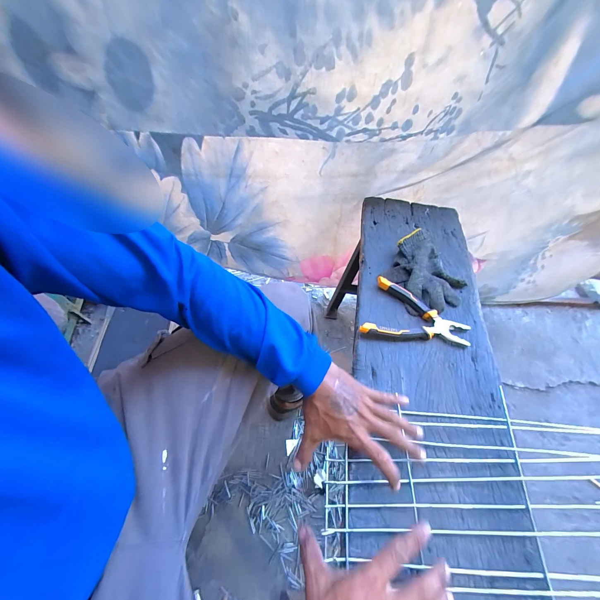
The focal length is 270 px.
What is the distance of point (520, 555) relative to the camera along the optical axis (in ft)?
1.095

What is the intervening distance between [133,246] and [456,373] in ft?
1.661

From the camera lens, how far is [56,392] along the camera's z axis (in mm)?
223

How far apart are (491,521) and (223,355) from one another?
421 mm

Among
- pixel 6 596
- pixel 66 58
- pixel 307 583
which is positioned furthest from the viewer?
pixel 66 58

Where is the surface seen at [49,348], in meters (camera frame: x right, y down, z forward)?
(-0.205, 0.040, 0.221)

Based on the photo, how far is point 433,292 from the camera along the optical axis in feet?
1.678

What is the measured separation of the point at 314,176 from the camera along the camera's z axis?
60.7 centimetres

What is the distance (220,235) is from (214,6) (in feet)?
1.459

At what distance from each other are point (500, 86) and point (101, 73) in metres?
0.710

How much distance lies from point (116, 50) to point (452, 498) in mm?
821

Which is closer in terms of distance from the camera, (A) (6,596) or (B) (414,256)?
(A) (6,596)

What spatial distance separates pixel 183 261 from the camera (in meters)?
0.291

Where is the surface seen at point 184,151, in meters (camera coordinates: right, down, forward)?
(-0.228, -0.293, 0.529)

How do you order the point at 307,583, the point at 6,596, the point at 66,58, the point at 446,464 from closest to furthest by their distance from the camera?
the point at 6,596 → the point at 307,583 → the point at 446,464 → the point at 66,58

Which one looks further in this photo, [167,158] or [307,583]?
[167,158]

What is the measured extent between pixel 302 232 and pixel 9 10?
627mm

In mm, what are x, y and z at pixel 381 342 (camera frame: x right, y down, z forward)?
(147, 76, 487)

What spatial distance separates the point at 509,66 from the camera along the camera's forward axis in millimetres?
479

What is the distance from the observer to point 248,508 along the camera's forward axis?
664mm

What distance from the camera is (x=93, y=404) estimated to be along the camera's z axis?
26.5 centimetres

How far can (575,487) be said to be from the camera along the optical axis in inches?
28.69
